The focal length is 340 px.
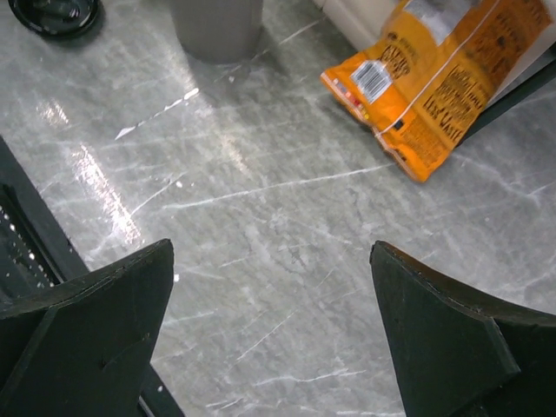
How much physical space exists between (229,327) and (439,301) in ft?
1.116

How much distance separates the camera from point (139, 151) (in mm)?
395

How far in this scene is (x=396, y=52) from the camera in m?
0.358

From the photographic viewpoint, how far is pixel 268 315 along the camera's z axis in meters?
0.395

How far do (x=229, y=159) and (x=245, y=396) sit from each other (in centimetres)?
27.3

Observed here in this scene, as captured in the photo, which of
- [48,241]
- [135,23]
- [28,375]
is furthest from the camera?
[135,23]

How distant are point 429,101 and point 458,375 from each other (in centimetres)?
36.6

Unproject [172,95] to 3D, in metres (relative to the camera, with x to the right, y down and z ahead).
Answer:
(-0.133, -0.133, 0.406)

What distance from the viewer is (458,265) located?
0.429 m

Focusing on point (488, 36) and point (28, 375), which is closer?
point (28, 375)

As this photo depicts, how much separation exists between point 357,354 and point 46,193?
15.83 inches

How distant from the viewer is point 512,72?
41.8cm

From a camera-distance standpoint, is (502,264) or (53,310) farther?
(502,264)

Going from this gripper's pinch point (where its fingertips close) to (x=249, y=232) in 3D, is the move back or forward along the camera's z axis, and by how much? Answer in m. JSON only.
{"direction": "forward", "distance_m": 0.252}

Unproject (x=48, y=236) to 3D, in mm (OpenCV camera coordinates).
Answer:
(-263, 34, 377)

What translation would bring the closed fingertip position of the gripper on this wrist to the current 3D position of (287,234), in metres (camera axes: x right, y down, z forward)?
(0.010, 0.014, 0.257)

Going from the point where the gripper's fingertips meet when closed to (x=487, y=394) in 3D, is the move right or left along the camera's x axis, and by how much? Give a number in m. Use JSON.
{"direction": "right", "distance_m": 0.046}

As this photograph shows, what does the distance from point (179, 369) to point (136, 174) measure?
0.226m

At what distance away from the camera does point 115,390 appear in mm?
99

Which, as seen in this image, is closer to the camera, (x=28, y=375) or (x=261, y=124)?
(x=28, y=375)

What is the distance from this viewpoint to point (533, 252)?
44.3 cm

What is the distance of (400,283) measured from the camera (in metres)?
0.113

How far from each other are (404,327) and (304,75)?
378 mm

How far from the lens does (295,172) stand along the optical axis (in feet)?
1.361

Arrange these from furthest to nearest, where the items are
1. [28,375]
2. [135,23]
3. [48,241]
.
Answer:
[135,23], [48,241], [28,375]

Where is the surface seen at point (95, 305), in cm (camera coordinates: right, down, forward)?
(-4.9, 2.6, 8.8)

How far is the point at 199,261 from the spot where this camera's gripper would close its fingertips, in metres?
0.263
